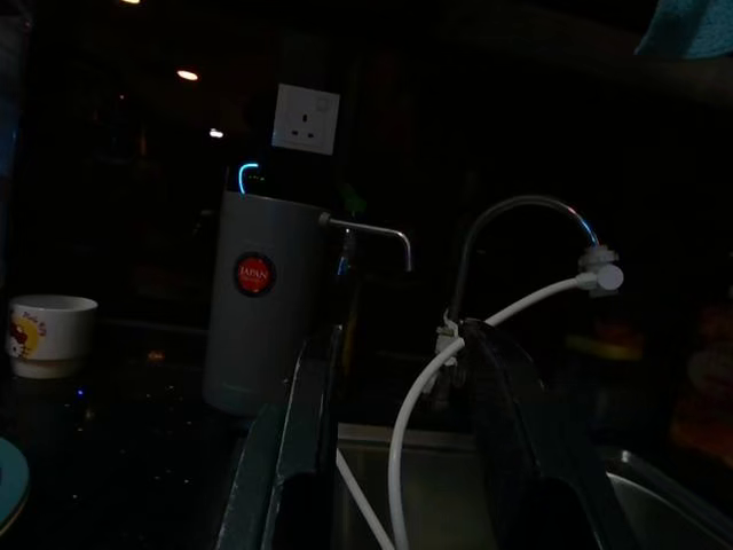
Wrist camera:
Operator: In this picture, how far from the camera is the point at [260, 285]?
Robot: 0.513 m
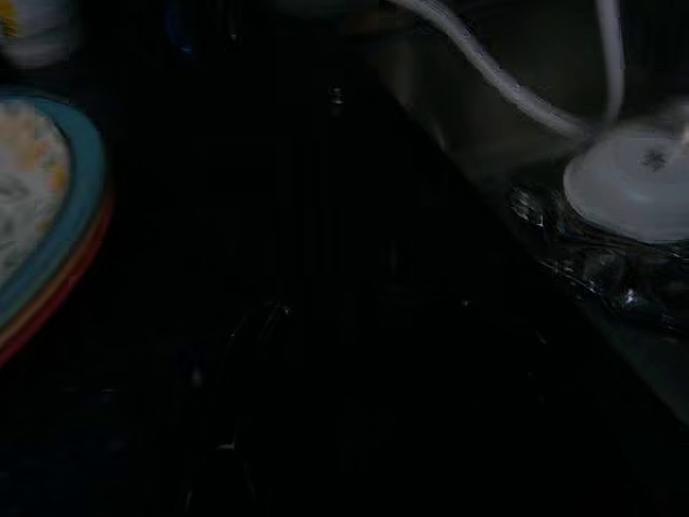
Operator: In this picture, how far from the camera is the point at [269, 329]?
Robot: 0.103 m
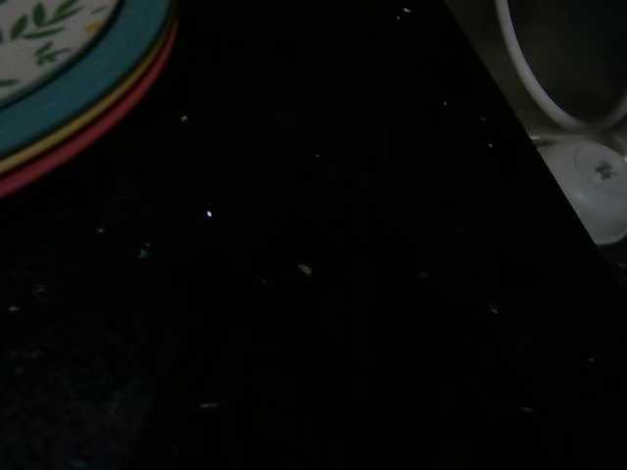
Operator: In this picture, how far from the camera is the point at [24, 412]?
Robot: 0.101 m
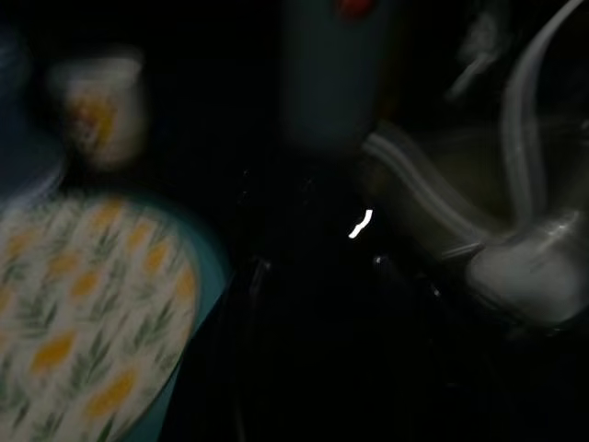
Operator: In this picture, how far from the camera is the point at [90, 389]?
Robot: 0.162 m
